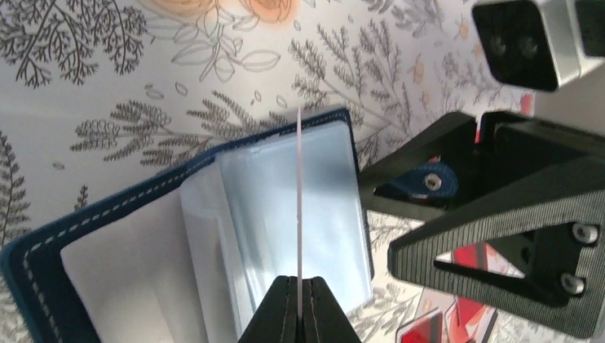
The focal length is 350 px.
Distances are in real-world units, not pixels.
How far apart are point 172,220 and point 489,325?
33.0cm

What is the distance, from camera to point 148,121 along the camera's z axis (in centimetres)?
12.6

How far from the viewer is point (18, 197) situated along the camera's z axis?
0.104m

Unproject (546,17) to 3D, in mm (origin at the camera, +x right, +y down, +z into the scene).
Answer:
(91, -58, 132)

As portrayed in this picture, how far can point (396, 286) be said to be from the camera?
0.236 meters

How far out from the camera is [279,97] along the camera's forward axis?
0.532ft

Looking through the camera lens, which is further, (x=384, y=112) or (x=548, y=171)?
(x=384, y=112)

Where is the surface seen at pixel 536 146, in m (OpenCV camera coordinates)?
(0.099, -0.011, 0.151)

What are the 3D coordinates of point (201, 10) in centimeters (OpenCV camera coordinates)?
(-3.9, -6.3, 13.5)

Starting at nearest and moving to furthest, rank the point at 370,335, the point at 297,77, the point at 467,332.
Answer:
the point at 297,77 < the point at 370,335 < the point at 467,332

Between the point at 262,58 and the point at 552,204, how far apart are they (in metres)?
0.122

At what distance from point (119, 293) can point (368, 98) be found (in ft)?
0.506

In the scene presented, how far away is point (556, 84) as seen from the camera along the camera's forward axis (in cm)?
14.5

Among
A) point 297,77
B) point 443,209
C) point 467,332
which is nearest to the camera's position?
point 297,77

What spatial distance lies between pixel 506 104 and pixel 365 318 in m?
0.234

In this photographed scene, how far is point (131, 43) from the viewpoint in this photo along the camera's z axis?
120 mm

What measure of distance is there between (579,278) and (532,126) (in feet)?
0.222

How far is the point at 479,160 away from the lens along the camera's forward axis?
0.629 ft

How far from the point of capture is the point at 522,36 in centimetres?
14.6

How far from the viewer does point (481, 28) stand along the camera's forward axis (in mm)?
164

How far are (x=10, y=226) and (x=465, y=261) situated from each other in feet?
0.979

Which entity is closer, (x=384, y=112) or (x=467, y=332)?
(x=384, y=112)

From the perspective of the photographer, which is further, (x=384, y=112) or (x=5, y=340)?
(x=384, y=112)
